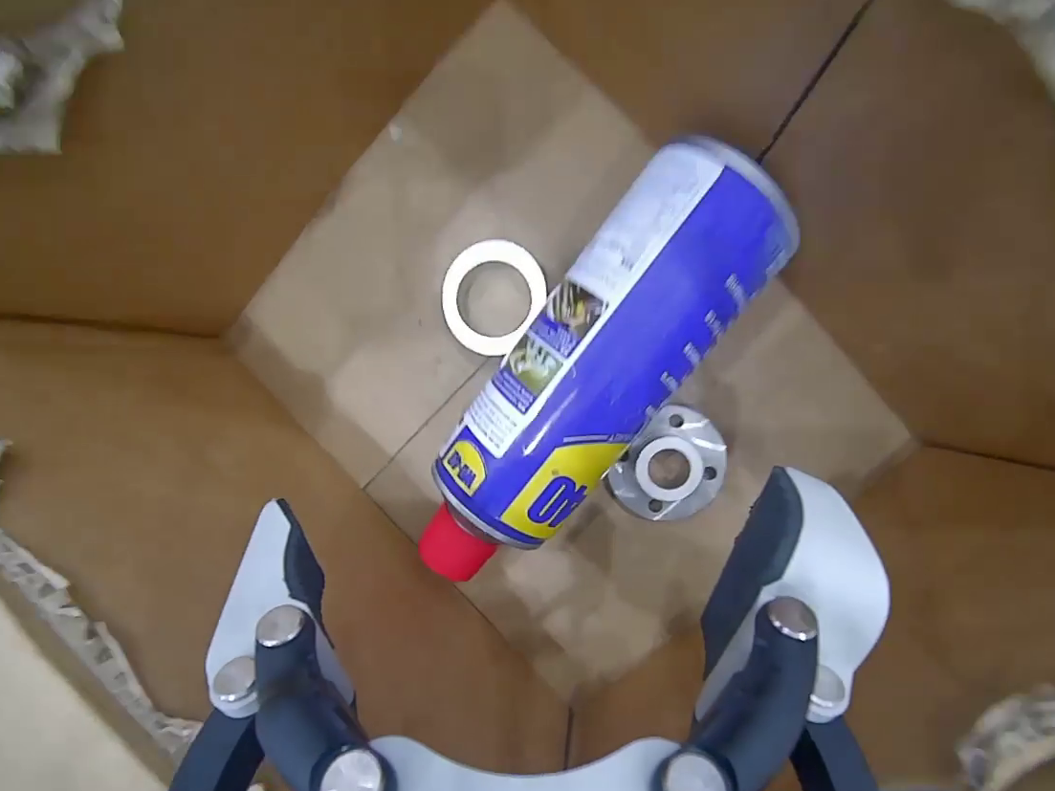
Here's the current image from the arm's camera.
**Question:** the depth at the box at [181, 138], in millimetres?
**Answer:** 151 millimetres

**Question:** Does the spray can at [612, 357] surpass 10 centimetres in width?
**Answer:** No

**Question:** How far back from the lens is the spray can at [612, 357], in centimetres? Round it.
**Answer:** 16 centimetres

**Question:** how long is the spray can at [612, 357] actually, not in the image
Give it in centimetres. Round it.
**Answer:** 15 centimetres

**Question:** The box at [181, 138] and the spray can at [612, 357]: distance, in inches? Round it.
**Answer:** 7 inches

